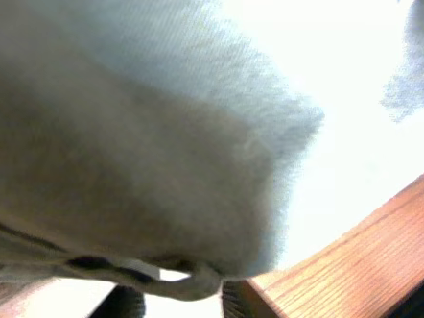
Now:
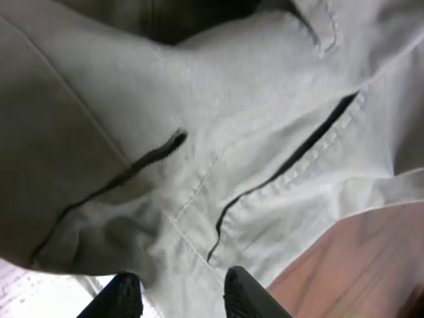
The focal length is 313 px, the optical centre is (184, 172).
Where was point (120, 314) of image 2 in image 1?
on the gripper
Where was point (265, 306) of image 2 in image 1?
on the gripper
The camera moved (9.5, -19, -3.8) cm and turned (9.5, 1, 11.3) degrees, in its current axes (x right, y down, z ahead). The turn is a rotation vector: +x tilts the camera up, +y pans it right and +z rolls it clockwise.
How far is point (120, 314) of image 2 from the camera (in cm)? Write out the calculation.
Same point in image 1: it moves with the camera, so can't triangulate
Depth by eye ~ 6.9 cm
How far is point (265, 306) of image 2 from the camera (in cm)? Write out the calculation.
Same point in image 1: it moves with the camera, so can't triangulate
Depth by eye ~ 6.7 cm
